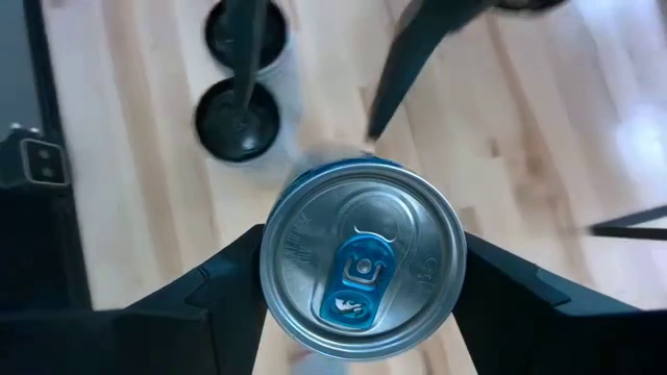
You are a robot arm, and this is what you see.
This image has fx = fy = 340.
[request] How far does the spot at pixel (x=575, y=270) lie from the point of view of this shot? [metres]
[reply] about 0.357 m
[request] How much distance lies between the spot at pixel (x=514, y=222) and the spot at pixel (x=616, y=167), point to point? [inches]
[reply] about 5.2 in
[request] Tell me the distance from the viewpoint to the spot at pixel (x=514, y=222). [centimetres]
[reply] about 36.1 cm
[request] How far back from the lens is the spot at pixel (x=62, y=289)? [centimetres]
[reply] about 34.5 cm
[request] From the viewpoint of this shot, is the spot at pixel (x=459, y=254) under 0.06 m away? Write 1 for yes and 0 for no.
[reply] 0
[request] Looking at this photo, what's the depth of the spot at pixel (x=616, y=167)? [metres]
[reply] about 0.370 m
